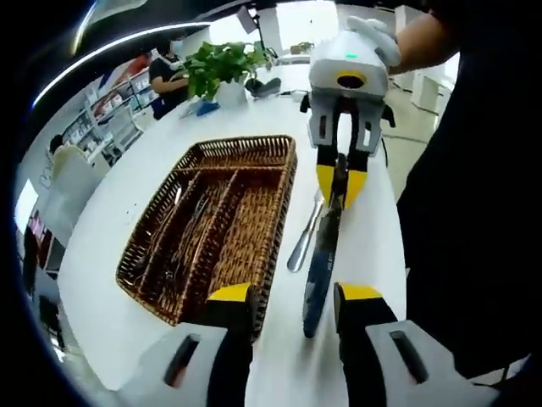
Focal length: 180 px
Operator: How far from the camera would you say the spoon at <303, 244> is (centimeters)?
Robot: It's roughly 24.7 cm from the lens.
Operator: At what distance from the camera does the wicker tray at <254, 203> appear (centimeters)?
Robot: Somewhere near 29.2 cm.
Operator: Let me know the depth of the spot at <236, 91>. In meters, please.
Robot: It's about 0.614 m away.
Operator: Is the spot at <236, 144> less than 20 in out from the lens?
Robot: Yes.
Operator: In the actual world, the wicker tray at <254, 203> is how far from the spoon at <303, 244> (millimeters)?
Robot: Just about 107 mm.
